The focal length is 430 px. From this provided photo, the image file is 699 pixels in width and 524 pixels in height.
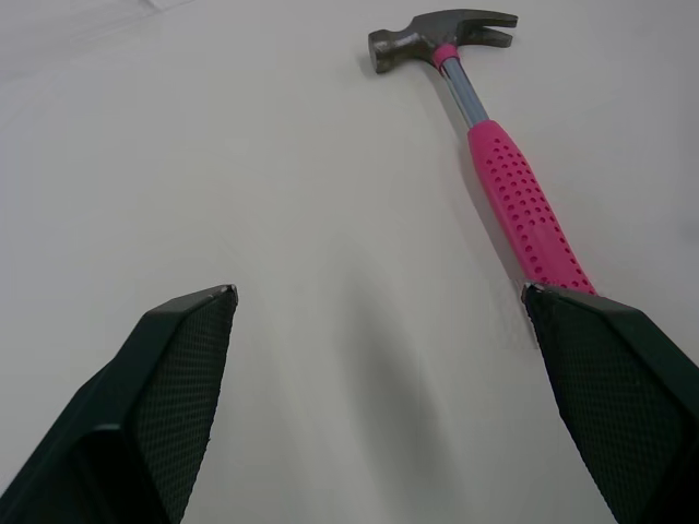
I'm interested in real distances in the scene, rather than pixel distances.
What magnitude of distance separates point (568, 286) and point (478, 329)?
36mm

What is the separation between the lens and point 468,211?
0.621ft

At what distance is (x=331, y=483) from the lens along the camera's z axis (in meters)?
0.144

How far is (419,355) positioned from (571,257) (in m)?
0.068

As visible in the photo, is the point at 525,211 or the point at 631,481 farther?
the point at 525,211

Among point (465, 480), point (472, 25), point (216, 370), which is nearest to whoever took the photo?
point (216, 370)

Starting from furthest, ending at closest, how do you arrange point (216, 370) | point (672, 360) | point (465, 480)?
1. point (465, 480)
2. point (216, 370)
3. point (672, 360)

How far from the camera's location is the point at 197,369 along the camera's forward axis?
76 millimetres

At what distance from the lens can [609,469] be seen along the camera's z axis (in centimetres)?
6.9

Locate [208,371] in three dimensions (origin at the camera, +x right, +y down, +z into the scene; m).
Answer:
(-0.026, 0.021, 0.083)

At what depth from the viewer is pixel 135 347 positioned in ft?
0.213

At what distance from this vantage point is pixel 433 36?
214 mm

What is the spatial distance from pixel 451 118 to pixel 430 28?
0.158 feet

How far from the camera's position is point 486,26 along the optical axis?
22.3 centimetres

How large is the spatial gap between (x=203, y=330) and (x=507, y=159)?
0.147 metres

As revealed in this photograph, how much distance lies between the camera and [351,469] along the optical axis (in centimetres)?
14.6

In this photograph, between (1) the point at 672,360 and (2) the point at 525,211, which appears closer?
(1) the point at 672,360

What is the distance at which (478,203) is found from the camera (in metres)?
0.190

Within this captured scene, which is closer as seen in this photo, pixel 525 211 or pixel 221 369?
pixel 221 369

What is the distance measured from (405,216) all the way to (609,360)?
0.128m

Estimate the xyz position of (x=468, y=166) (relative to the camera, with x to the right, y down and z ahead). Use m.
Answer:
(0.057, -0.044, 0.198)

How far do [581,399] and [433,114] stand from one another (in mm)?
167

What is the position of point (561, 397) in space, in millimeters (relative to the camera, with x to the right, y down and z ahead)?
(44, 27, 86)
